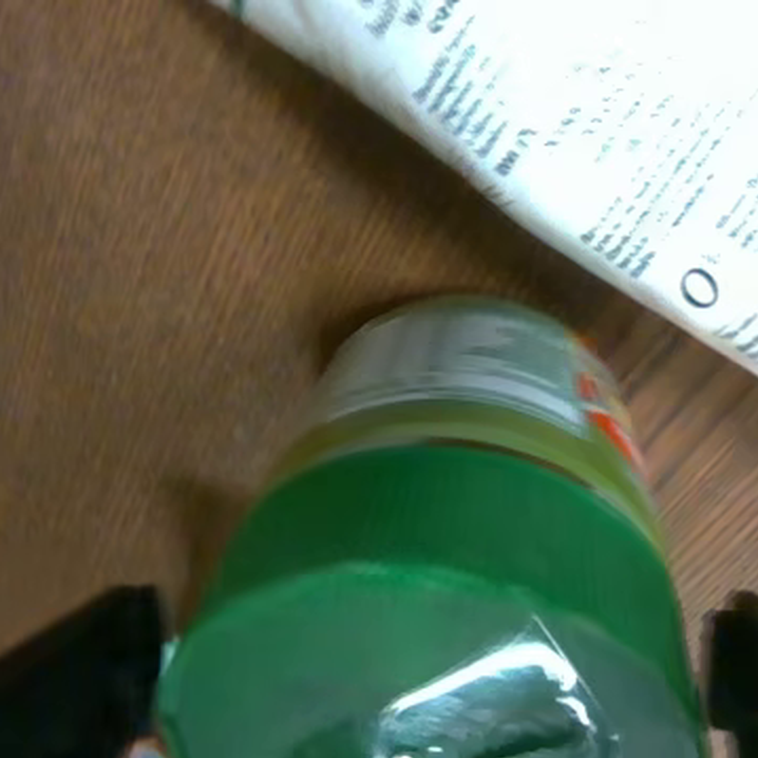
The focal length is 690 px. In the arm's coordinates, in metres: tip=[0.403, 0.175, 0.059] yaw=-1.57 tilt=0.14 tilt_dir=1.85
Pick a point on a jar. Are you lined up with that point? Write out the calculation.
Jar: pixel (450, 571)
Going straight down, the gripper lands at: (463, 403)
Offset right in the image ≈ 0.006 m
Offset up in the image ≈ 0.027 m (as if seen from straight overhead; perspective puts the point's pixel below the landing spot)
Image right, in the arm's axes = (cos(yaw), sin(yaw)) = (cos(-1.57), sin(-1.57)) = (0.001, -1.000)
Image up, in the arm's axes = (-sin(yaw), cos(yaw)) = (1.000, 0.001)
Move = offset right × image right + offset up × image up = 0.006 × (0.001, -1.000) + 0.027 × (1.000, 0.001) = (0.027, -0.006) m
New position = tip + move = (0.403, 0.175) + (0.027, -0.006) = (0.430, 0.169) m
Length of the move = √(0.027² + (-0.006)²) = 0.028 m
Lined up (within 0.02 m)? 0.028 ≥ 0.02, so no
